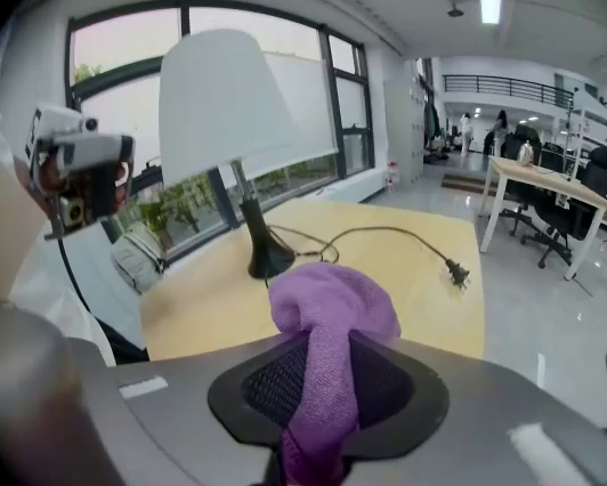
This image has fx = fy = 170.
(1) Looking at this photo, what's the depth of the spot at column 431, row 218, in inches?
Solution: 13.9 inches
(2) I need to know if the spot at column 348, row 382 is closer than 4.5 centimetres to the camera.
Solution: No
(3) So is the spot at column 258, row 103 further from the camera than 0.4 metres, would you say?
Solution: No
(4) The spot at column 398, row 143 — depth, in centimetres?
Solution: 225.4 centimetres
